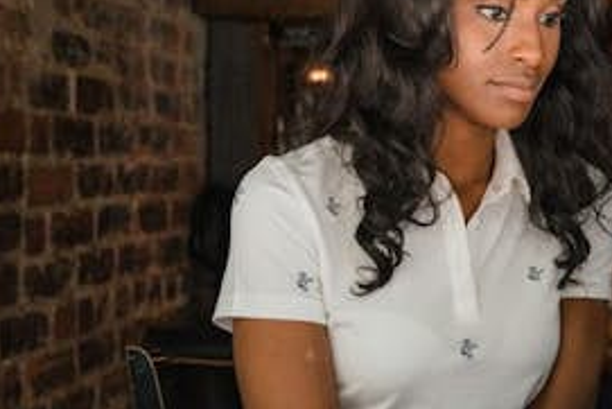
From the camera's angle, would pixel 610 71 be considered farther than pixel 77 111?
No

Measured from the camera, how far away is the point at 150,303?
3.66 meters

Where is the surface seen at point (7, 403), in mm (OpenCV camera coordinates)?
(-490, 327, 2718)

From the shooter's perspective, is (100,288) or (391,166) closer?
(391,166)

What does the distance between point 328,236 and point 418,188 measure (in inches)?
5.7

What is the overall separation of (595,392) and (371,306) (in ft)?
1.32

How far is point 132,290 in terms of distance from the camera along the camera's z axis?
11.5 feet

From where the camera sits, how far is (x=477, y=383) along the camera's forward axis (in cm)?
207

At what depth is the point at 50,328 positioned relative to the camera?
294cm

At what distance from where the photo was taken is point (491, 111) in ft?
6.81

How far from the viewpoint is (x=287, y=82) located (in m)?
4.90

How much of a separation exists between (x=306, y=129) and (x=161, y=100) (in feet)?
4.99

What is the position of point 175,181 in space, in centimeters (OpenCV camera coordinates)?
(-31, -6, 387)

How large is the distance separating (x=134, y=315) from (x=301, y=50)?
169cm

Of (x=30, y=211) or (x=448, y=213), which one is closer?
(x=448, y=213)

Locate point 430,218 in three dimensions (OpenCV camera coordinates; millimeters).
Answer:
(165, 18, 2113)

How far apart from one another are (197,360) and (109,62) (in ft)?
4.18

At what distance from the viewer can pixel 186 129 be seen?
4.00 m

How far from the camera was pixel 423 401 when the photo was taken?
2.07 metres

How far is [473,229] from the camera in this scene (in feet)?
7.06

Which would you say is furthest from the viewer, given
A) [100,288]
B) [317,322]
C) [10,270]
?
[100,288]

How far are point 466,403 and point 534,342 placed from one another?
13 cm

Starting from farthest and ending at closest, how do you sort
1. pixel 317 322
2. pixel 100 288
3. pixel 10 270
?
pixel 100 288 > pixel 10 270 > pixel 317 322
